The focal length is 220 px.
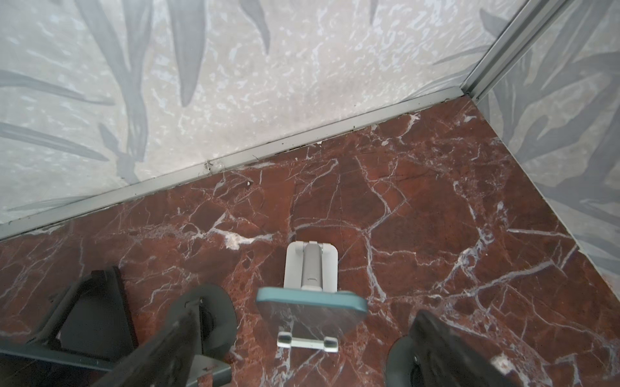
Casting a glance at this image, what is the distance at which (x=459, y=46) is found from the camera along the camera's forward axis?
32.8 cm

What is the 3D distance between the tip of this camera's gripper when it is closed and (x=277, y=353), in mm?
200

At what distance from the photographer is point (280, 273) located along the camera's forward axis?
28.1 centimetres

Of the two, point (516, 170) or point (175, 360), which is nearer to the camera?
point (175, 360)

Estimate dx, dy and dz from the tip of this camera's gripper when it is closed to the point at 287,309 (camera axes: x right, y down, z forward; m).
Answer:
(-0.008, 0.019, 0.048)

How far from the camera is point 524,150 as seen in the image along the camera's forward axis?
371 mm

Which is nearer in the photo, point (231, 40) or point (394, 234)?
point (231, 40)

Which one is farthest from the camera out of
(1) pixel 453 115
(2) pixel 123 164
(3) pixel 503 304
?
(1) pixel 453 115

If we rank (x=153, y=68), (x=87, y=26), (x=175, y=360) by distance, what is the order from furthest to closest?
(x=153, y=68) > (x=87, y=26) > (x=175, y=360)

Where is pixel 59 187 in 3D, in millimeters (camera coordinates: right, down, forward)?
(-341, -10, 306)

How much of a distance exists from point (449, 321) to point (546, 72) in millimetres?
360

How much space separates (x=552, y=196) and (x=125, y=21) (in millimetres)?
591

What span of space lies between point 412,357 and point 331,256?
13.6 cm

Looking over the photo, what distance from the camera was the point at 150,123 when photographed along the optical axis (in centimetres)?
26.9

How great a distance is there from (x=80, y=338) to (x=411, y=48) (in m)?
0.54

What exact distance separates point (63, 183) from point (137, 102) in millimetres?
181

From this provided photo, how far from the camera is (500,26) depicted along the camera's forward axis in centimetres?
31.9

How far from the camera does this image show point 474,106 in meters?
0.37

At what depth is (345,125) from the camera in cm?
36.7

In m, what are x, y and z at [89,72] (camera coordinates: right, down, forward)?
(-0.198, -0.108, 0.203)

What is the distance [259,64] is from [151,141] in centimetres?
17.4

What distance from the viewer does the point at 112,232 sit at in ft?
0.99

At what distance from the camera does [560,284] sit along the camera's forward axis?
273 millimetres

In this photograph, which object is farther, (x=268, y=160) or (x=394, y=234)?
(x=268, y=160)

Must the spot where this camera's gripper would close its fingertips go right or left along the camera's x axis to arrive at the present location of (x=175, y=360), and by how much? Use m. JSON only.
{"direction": "left", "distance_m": 0.045}

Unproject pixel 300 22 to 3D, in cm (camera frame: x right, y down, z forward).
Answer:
(-0.1, -16.9, 22.7)

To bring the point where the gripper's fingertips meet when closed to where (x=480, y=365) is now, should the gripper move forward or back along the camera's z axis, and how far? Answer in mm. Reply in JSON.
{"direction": "back", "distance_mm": 32}
